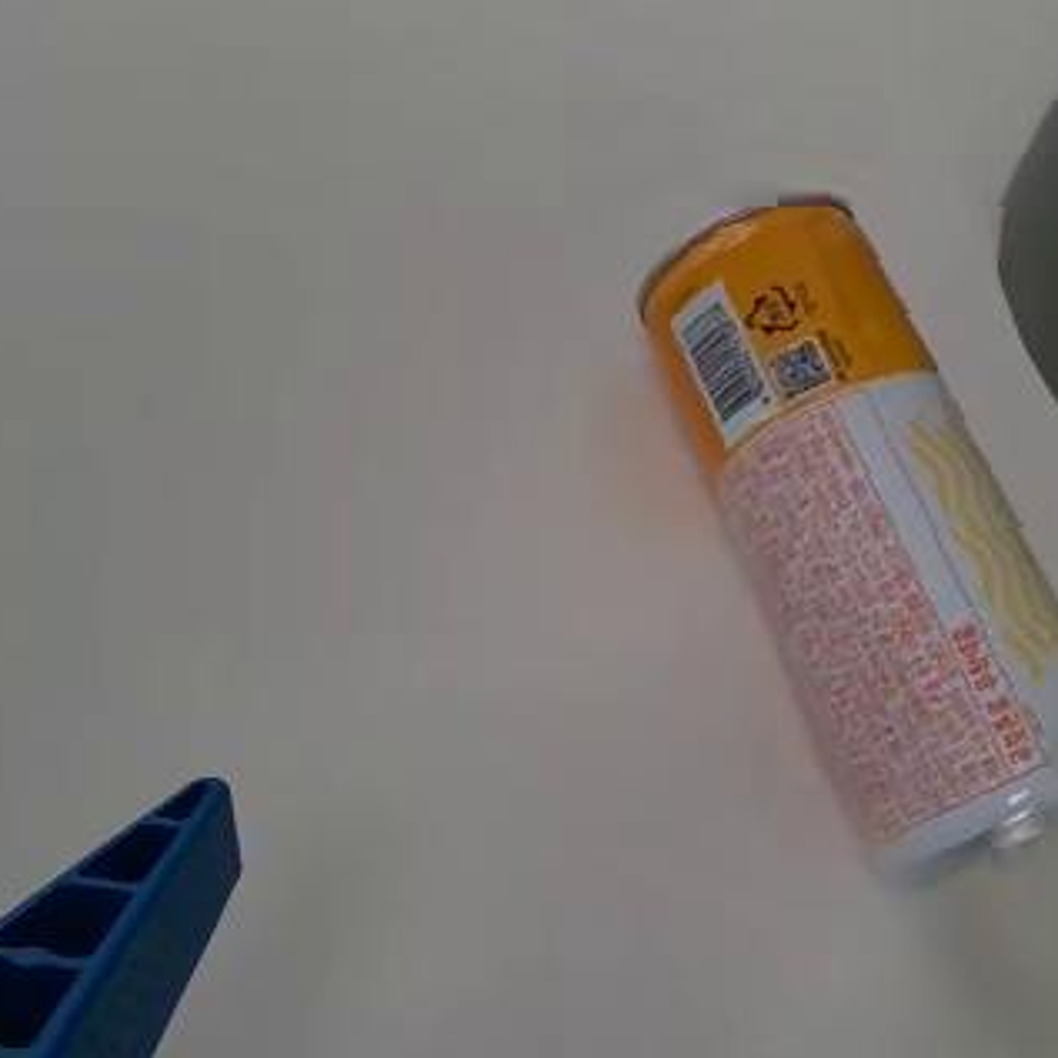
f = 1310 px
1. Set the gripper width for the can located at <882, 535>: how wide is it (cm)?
5.1
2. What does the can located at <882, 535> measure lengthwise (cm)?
13.2
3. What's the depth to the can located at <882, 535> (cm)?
24.0
